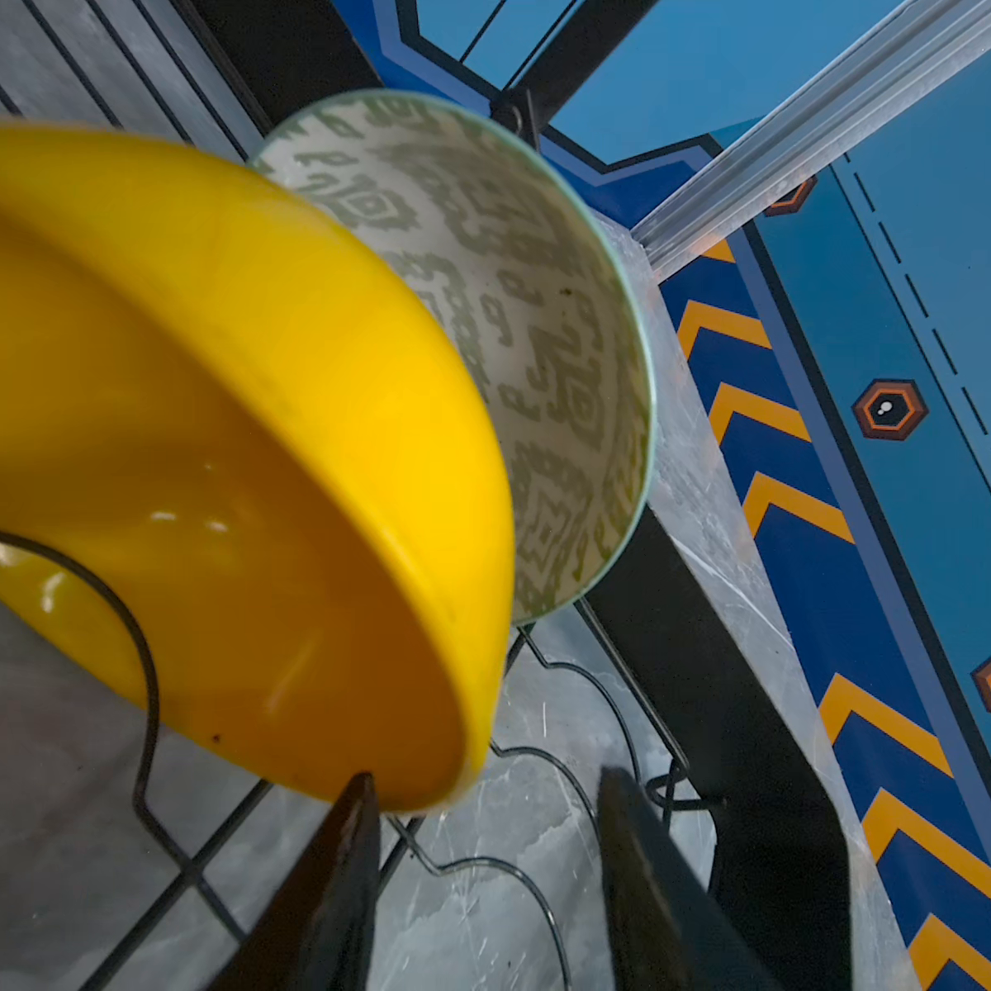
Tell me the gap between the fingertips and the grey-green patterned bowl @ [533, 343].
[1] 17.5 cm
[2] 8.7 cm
[2] 8.7 cm
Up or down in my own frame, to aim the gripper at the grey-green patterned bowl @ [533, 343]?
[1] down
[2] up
[2] up
